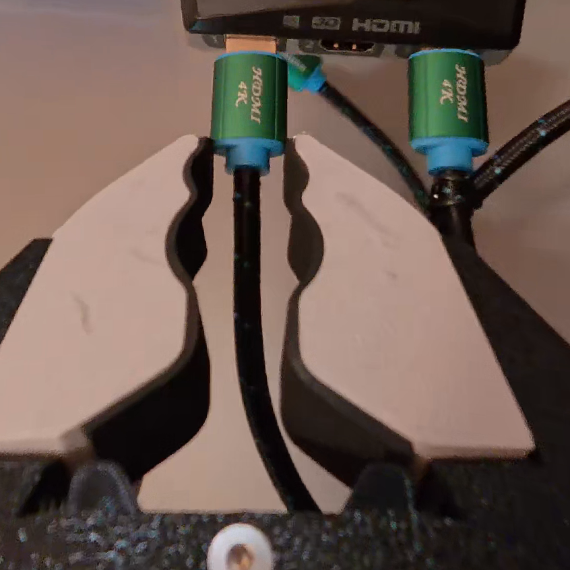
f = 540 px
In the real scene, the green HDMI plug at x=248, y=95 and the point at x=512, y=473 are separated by 3.8 inches, point to point.
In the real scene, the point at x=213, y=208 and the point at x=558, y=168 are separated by 7.0 inches, point to point.
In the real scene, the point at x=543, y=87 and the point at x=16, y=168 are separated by 12.1 inches, point to point.
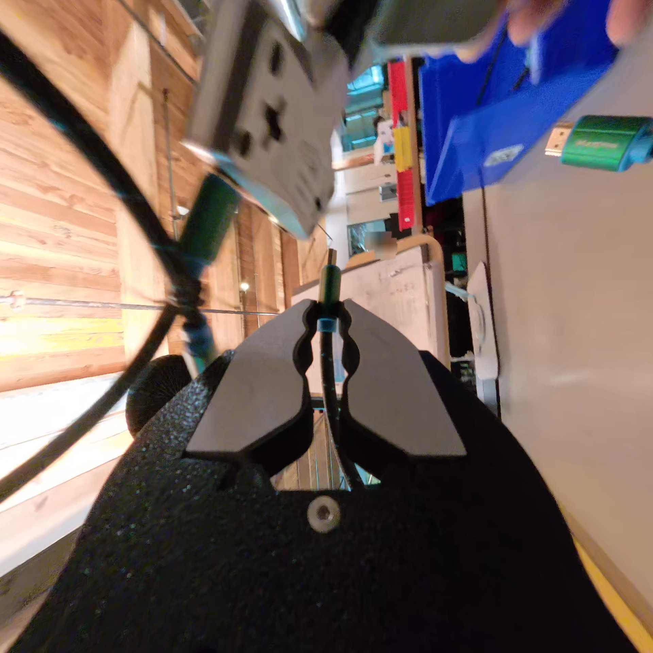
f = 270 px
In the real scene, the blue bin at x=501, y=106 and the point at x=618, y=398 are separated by 9.3 inches, point to point.
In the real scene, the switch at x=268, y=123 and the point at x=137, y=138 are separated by 137.0 inches, point to point.
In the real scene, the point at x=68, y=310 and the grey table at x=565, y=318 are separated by 117.3 inches, point to point.
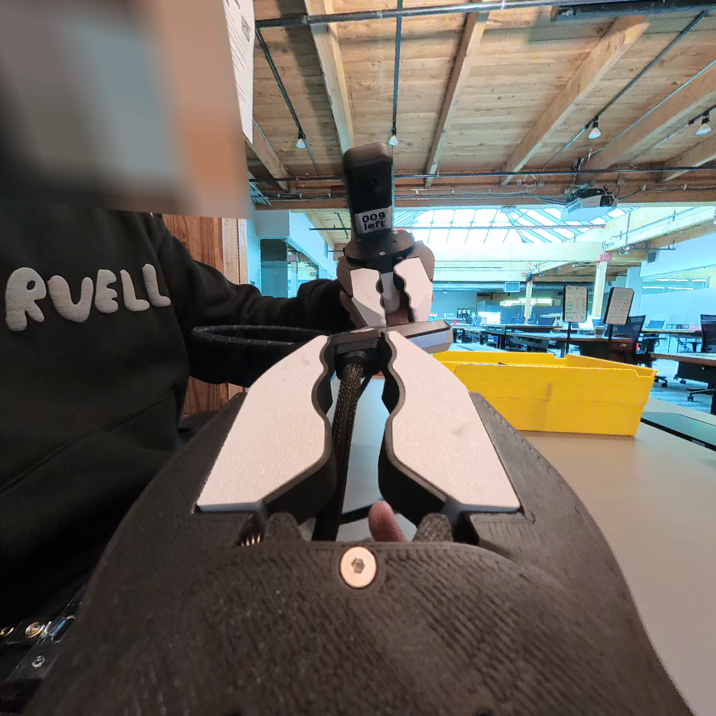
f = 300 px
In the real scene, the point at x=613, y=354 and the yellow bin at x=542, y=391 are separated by 144.2 inches, point to point.
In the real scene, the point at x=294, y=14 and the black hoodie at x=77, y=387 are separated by 144.9 inches, point to point.
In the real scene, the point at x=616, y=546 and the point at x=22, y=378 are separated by 18.1 inches, point to point.
